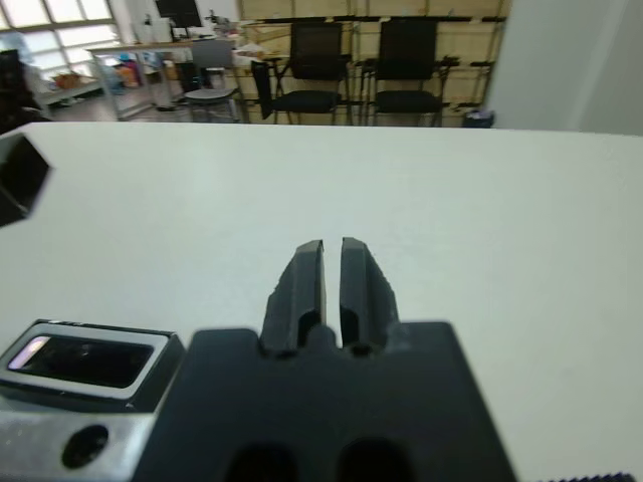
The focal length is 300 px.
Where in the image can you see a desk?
(151, 50)

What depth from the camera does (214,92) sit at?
2.46m

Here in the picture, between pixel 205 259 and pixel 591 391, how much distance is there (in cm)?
30.6

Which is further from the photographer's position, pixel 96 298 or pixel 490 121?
pixel 490 121

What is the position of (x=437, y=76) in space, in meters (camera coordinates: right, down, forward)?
(0.810, -1.385, 2.274)

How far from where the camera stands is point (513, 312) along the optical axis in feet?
0.73

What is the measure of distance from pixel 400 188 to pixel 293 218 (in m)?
0.15

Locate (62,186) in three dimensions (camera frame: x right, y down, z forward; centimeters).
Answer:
(-40.3, -10.7, 44.0)

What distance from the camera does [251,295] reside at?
245mm

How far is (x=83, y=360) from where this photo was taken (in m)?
0.18

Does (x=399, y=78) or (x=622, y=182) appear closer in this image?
(x=622, y=182)

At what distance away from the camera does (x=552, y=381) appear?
0.18 metres

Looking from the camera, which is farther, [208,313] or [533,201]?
[533,201]

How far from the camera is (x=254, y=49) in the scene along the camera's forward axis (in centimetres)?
242.8

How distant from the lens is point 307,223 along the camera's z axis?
0.33 meters

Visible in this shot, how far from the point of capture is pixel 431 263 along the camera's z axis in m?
0.27

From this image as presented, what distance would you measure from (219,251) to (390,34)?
2.51m

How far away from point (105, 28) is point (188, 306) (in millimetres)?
5847
